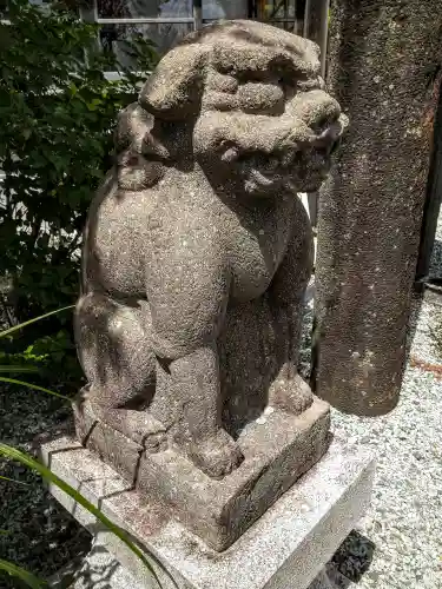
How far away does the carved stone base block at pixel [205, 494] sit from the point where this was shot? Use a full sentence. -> Relative to the camera, the carved stone base block at pixel [205, 494] sits at a depth of 47.1 in.
